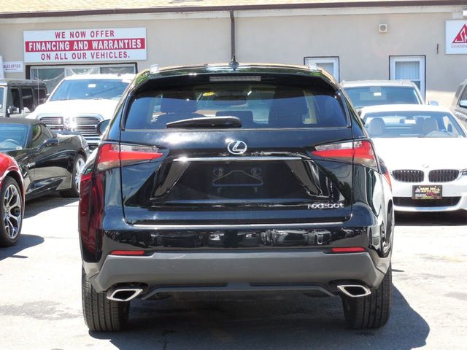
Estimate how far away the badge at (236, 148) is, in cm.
469.0
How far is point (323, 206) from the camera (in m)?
4.67
